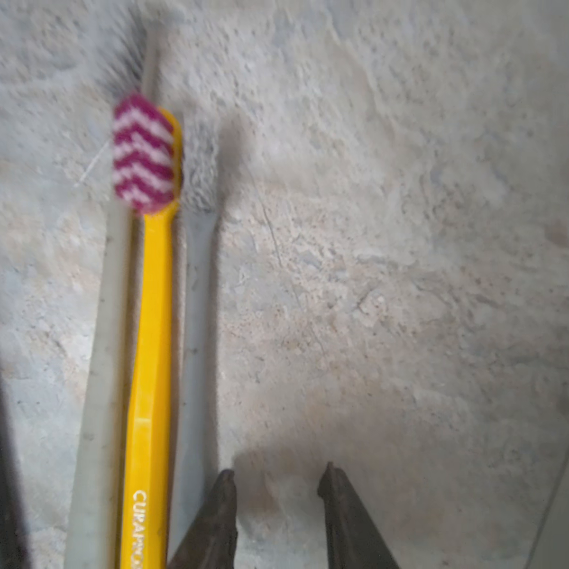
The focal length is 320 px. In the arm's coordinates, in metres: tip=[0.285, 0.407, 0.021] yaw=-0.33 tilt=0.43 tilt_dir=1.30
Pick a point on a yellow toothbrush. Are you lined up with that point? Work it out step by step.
Yellow toothbrush: pixel (147, 131)
Where the gripper would land: (282, 474)
Offset right in the picture ≈ -0.033 m
Offset up in the picture ≈ 0.089 m
Picture right, in the arm's axes = (cos(yaw), sin(yaw)) = (cos(-0.33), sin(-0.33)) = (0.946, -0.324)
Picture up, in the arm's axes = (-sin(yaw), cos(yaw)) = (0.324, 0.946)
Move = offset right · picture right + offset up · picture up = -0.033 · (0.946, -0.324) + 0.089 · (0.324, 0.946) = (-0.002, 0.095) m
New position = tip + move = (0.285, 0.407) + (-0.002, 0.095) = (0.283, 0.502) m
Distance to move = √((-0.002)² + 0.095²) = 0.095 m
Lined up (within 0.02 m)? 0.095 ≥ 0.02, so no
